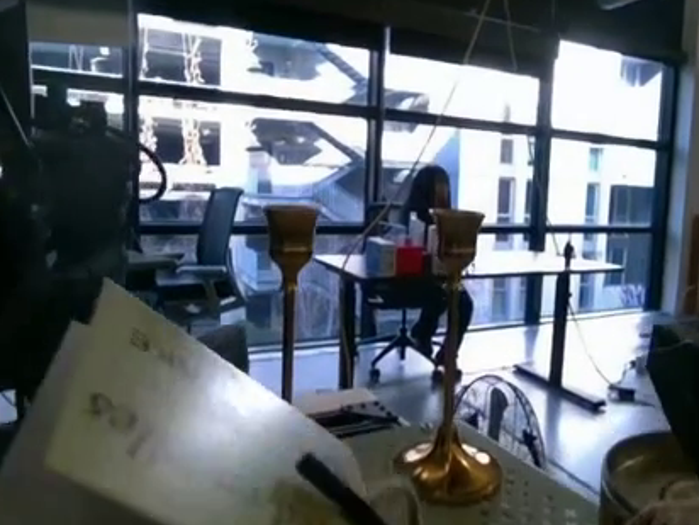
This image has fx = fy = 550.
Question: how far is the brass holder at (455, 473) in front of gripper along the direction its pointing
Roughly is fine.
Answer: 6 in

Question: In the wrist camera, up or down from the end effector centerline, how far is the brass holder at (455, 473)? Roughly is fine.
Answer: Down: 7 in

